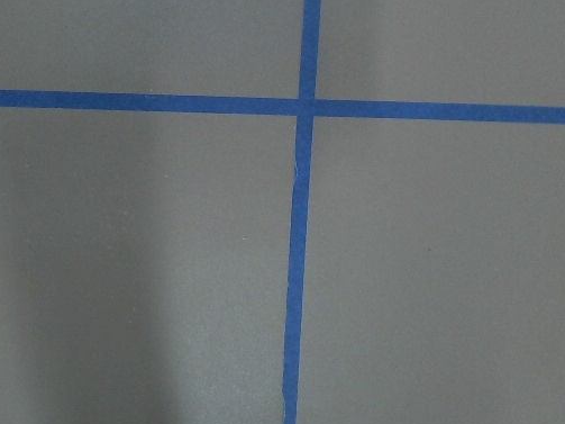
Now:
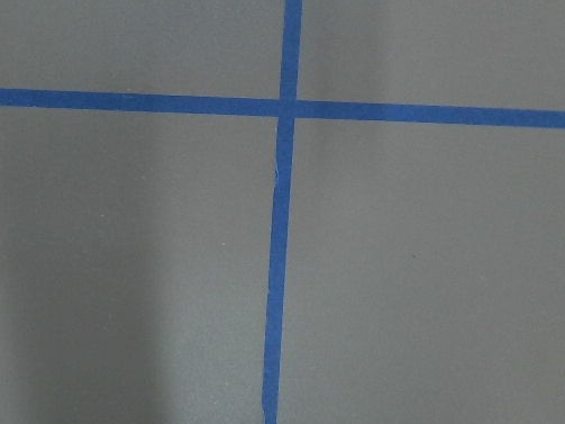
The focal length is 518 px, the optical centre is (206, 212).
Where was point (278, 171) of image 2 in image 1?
[296, 168]
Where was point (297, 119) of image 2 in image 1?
[315, 118]
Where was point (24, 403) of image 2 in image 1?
[53, 393]
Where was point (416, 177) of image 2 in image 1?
[431, 173]
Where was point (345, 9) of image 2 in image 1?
[362, 9]
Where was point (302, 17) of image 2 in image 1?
[320, 17]
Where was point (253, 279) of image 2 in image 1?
[273, 273]
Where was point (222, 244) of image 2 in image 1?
[243, 240]
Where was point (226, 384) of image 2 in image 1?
[247, 373]
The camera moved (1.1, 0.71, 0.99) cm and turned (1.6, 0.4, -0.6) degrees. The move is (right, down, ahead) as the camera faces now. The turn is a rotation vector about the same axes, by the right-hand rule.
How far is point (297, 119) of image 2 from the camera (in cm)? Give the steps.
In image 1: (315, 118)
Lens distortion: small
With the camera's turn undone = (315, 118) rotated by (-1.6, -0.4, 0.6) degrees = (312, 134)
Parallax in x = 312 - 297 = 15 px
Pixels from centre = 312 - 206 = 106 px
Depth = (focal length × move right - pixels from centre × move ahead) / parallax = (518 × 1.1 - 106 × 0.99) / 15 = (569.8 - 104.94) / 15 = 464.86 / 15 = 31.0 cm
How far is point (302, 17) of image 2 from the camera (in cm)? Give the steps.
In image 1: (320, 17)
Lens distortion: small
With the camera's turn undone = (320, 17) rotated by (-1.6, -0.4, 0.6) degrees = (317, 35)
Parallax in y = 35 - 17 = 18 px
Pixels from centre = 35 - 212 = -177 px
Depth = (focal length × move down - pixels from centre × move ahead) / parallax = (518 × 0.71 - (-177) × 0.99) / 18 = (367.78 - (-175.23)) / 18 = 543.01 / 18 = 30.2 cm
